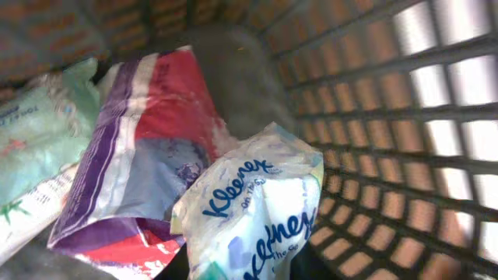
The gripper's remaining advance to be level with the pale green packet seen at <35, 133> is 8.9 centimeters.
Aligning the TCP with the pale green packet seen at <35, 133> requires a shift to the left.
